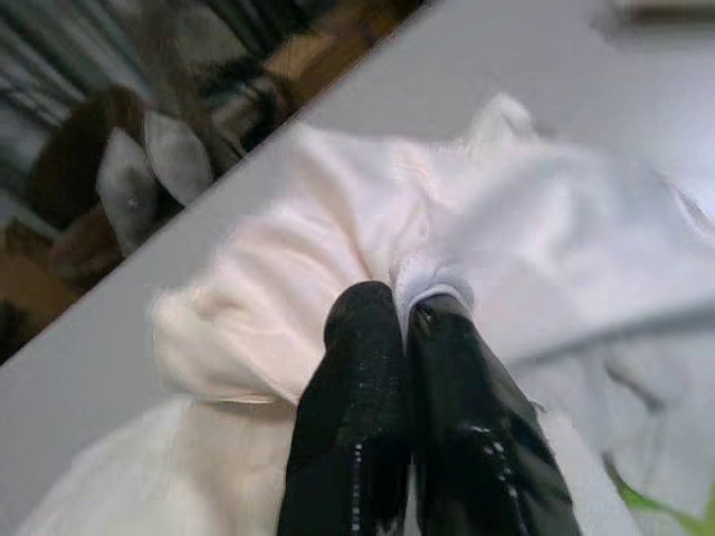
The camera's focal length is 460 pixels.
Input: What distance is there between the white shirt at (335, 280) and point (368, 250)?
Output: Roughly 12 millimetres
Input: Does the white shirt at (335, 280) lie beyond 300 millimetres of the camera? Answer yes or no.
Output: No
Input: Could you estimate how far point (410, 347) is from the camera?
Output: Roughly 75 millimetres
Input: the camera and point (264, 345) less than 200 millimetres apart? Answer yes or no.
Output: Yes
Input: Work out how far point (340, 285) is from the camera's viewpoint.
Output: Roughly 125 millimetres
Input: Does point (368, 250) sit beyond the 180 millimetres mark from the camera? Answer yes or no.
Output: No
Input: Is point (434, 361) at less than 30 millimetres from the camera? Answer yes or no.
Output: No
